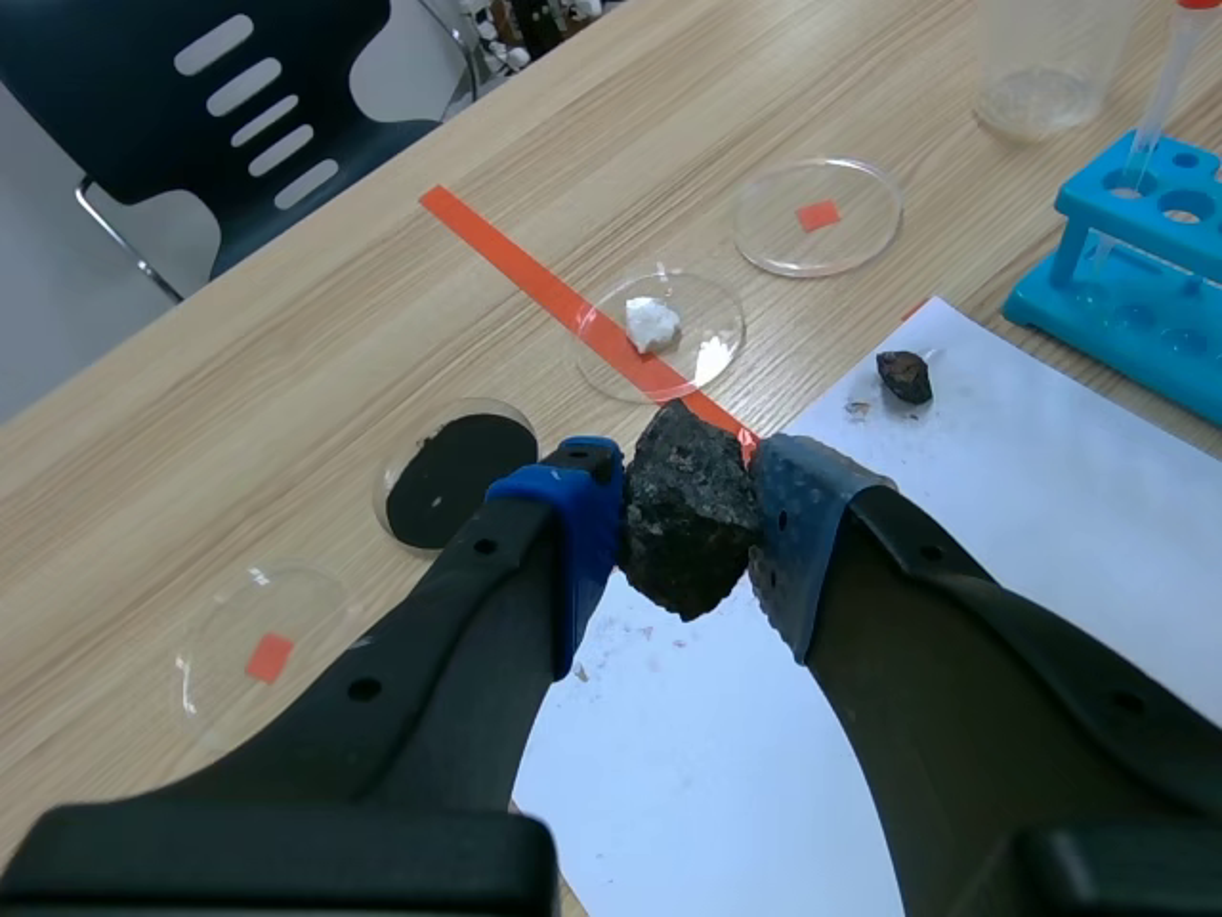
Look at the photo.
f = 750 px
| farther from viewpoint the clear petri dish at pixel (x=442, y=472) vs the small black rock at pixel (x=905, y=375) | the clear petri dish |
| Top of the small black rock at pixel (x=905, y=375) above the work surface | 2 cm |
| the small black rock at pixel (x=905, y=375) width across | 2 cm |
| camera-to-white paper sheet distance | 28 cm |
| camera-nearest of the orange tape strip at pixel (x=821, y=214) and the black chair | the orange tape strip |
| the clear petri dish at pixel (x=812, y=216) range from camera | 42 cm |
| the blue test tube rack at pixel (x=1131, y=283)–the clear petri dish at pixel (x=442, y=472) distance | 33 cm |
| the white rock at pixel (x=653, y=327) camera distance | 39 cm |
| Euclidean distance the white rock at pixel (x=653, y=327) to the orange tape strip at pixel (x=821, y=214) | 12 cm |
